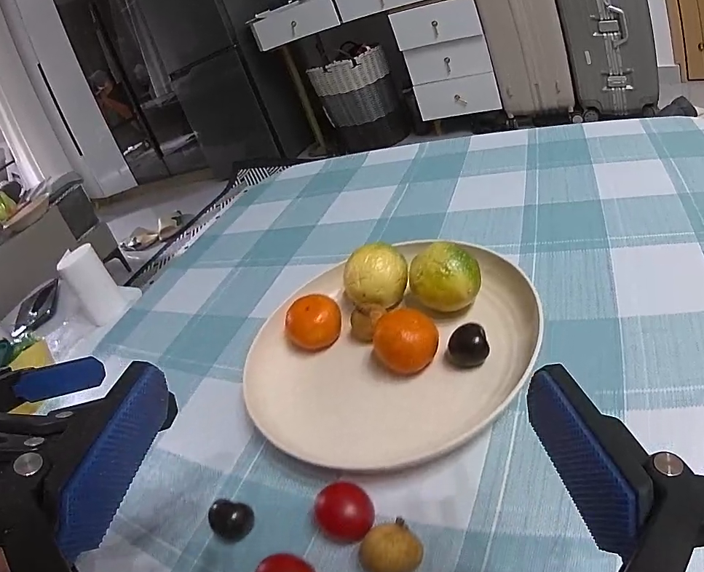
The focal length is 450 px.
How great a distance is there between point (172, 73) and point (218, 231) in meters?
2.218

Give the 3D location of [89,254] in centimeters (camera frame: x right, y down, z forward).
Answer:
(-44.1, -4.5, 65.7)

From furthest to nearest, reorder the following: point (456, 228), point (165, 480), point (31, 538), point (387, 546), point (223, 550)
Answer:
1. point (456, 228)
2. point (165, 480)
3. point (223, 550)
4. point (387, 546)
5. point (31, 538)

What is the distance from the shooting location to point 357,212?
1.653ft

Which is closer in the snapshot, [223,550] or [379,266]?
[223,550]

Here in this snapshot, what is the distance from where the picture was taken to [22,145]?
262.3cm

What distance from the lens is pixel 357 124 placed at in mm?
2174

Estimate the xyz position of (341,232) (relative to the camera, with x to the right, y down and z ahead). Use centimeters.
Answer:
(-1.2, -5.7, 47.7)

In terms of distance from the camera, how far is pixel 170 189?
3044 mm

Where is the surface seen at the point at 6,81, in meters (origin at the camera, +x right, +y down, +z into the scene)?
(-2.636, -1.483, 2.366)

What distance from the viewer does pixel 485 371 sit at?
0.264 m

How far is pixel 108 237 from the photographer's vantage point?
5.713 ft

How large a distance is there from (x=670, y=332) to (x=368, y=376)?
20.3 centimetres

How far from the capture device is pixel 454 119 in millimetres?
1941

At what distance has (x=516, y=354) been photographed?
26.2 centimetres

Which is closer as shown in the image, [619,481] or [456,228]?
[619,481]

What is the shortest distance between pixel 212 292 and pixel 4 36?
11.839ft

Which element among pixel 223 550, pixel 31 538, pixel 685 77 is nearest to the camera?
pixel 31 538

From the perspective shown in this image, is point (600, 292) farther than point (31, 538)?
Yes

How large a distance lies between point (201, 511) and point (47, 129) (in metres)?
3.687

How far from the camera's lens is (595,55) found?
1.393 meters

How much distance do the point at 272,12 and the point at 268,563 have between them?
233.2cm

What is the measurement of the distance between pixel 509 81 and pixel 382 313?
5.617 ft
